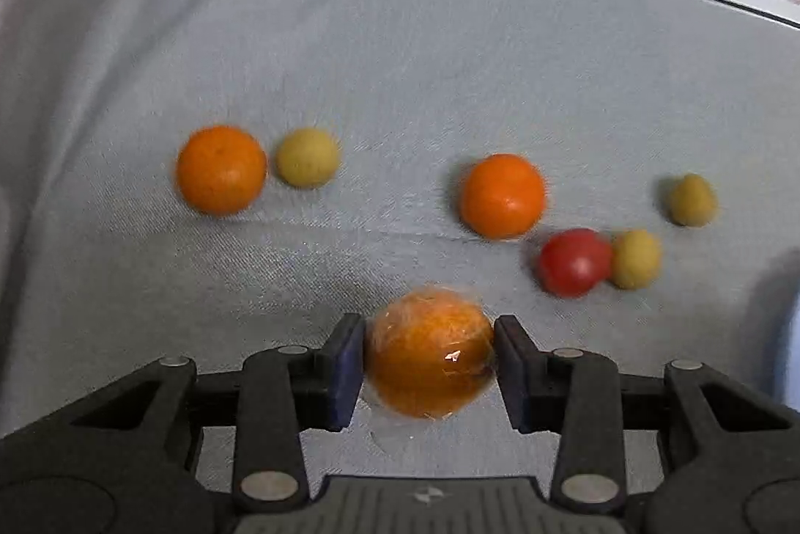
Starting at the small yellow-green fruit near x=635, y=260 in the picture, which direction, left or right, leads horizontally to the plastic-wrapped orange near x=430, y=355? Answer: left
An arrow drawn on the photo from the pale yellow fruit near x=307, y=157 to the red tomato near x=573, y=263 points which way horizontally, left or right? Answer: right
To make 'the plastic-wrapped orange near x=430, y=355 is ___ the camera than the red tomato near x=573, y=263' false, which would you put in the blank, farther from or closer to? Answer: farther from
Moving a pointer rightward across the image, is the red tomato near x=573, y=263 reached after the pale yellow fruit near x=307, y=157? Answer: yes
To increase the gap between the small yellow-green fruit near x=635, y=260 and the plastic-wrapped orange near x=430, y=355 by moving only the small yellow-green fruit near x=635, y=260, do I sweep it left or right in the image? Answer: right
